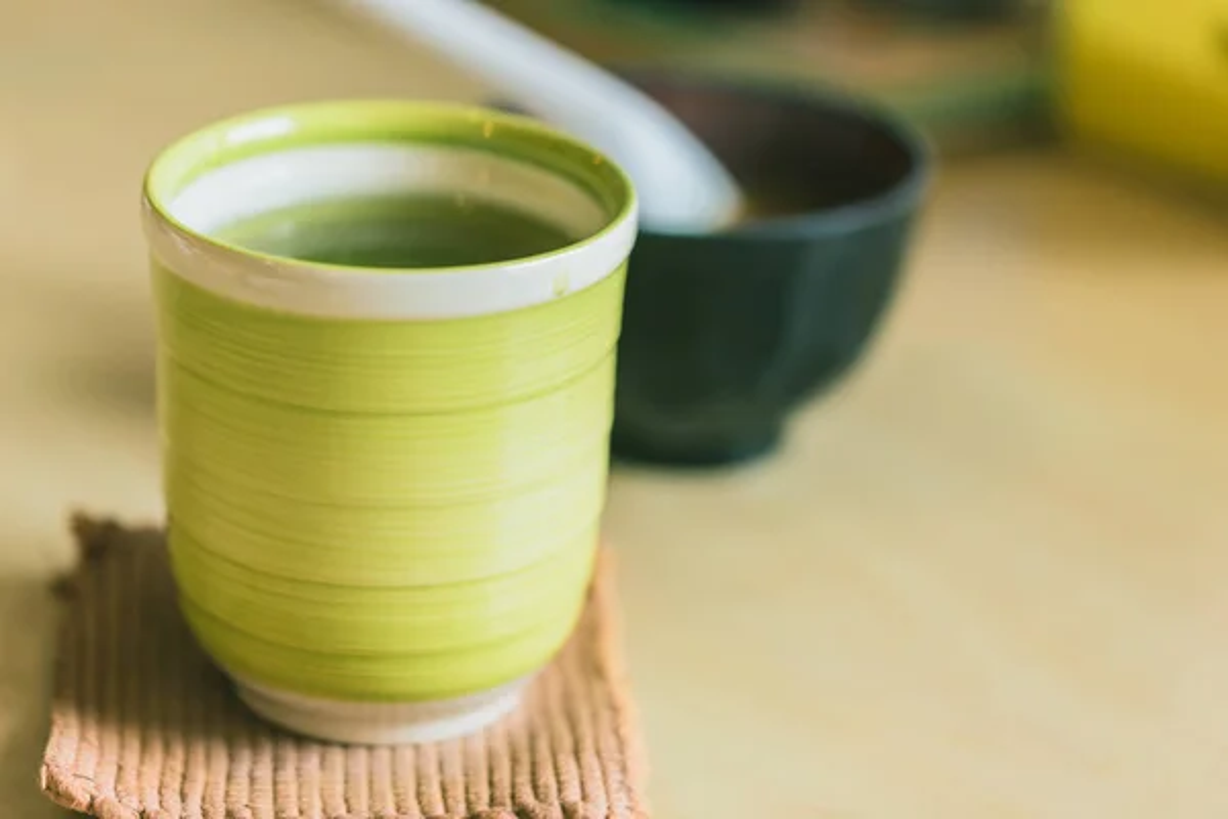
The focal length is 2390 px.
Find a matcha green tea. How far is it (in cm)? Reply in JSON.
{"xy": [398, 232], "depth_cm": 40.9}
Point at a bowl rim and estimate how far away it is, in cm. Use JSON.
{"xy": [827, 103], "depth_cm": 55.7}
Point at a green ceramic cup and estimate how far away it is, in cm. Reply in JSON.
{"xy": [377, 453], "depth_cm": 36.8}
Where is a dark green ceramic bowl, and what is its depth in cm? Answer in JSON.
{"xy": [762, 269], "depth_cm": 47.9}
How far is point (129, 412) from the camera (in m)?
0.519
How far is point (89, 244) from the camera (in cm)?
60.9
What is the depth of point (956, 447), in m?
0.539
